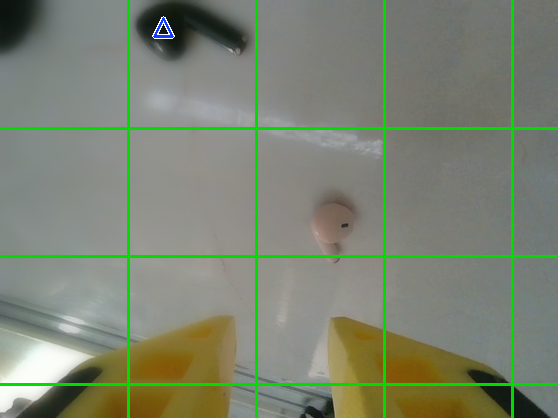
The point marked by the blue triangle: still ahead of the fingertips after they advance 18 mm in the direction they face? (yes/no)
Yes.
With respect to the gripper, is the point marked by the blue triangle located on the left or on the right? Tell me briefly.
Easy: left.
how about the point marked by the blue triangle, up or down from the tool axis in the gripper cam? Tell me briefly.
Needs to go up.
